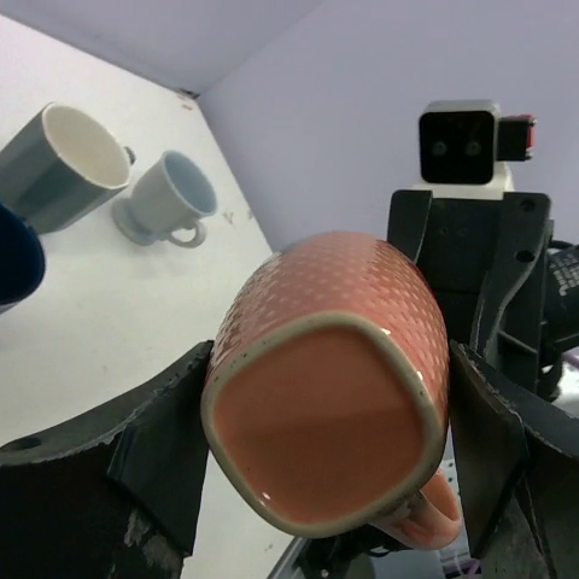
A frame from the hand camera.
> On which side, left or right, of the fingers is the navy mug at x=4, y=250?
Left, I think.
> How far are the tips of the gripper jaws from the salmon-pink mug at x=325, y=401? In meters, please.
The salmon-pink mug at x=325, y=401 is 0.046 meters away.
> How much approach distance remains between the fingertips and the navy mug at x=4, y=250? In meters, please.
Looks like 0.169 meters.
